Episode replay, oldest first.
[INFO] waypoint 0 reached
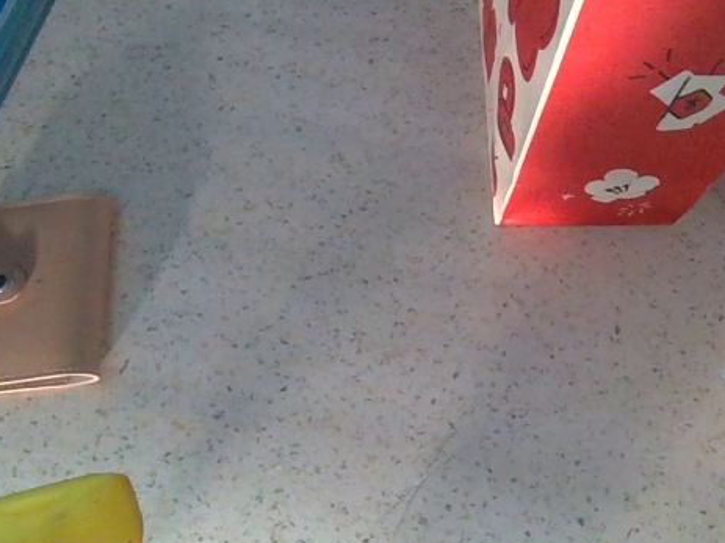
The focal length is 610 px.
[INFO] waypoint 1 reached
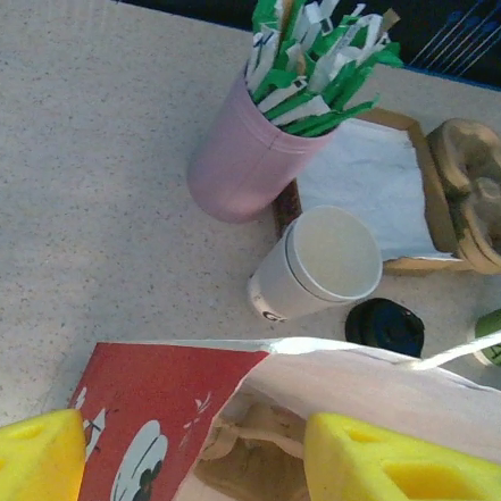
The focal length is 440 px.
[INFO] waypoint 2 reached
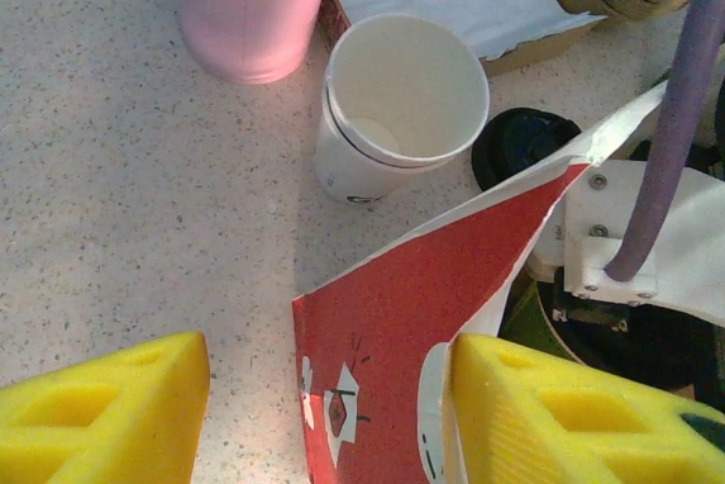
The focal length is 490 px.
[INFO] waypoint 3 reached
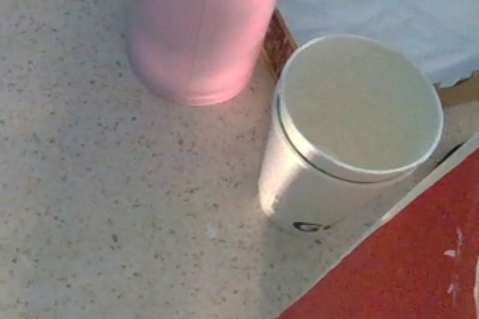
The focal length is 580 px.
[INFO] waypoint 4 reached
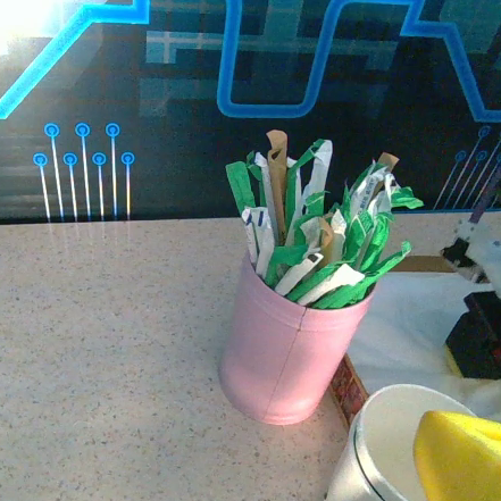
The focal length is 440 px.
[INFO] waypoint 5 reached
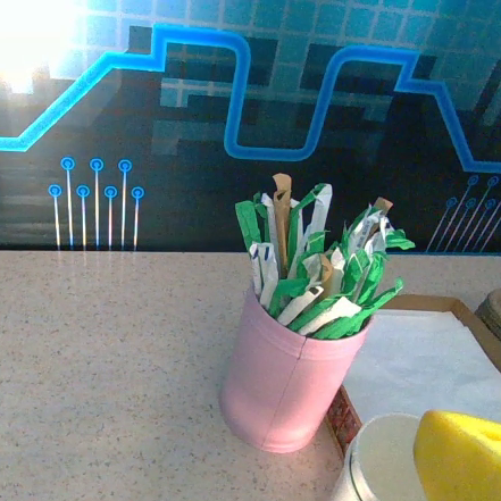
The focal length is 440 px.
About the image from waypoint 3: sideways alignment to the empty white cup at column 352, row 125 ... 3.9 in right
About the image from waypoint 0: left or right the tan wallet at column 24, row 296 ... Left
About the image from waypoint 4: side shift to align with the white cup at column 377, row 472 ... 4.1 in right
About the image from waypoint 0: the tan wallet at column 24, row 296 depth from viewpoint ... 12.4 in
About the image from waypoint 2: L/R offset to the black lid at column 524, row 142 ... 5.8 in right
